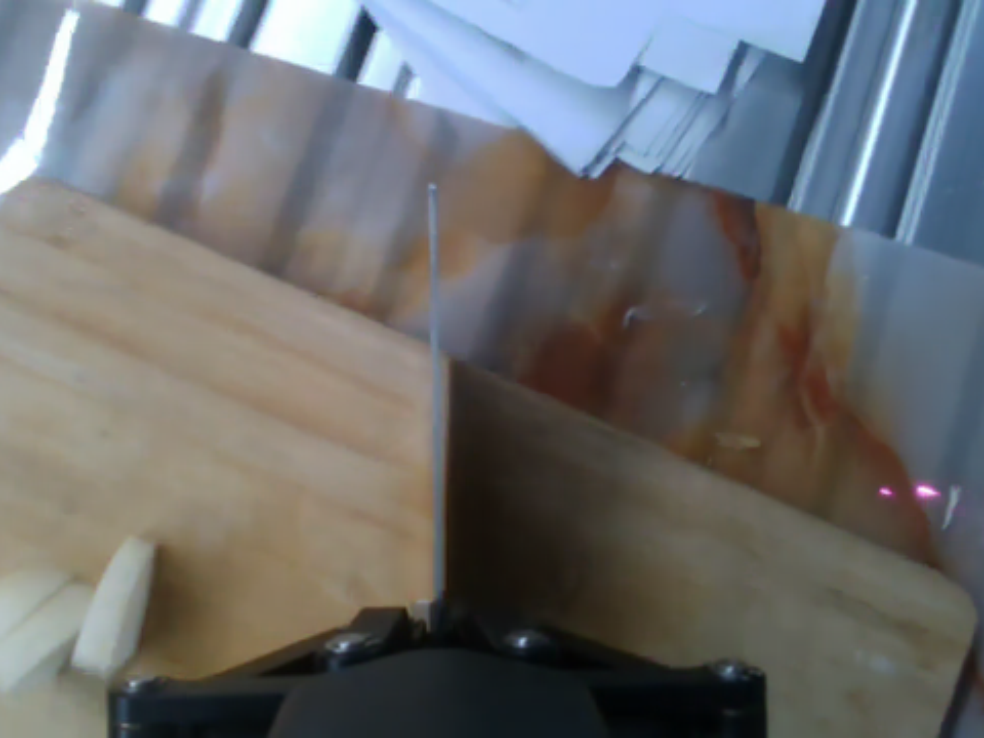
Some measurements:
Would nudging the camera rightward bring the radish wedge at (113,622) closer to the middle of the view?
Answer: no
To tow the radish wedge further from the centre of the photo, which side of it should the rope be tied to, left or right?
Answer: left
